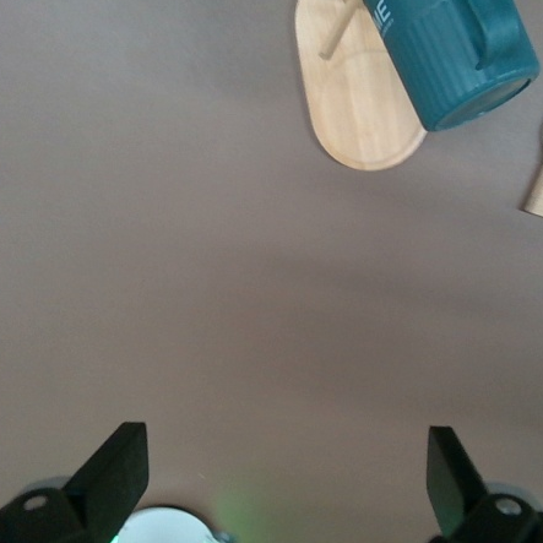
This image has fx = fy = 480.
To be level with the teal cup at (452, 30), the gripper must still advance 12.1cm.
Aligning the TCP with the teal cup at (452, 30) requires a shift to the right.
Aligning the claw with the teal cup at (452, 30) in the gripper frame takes 8.6cm to the right and 19.1cm up.
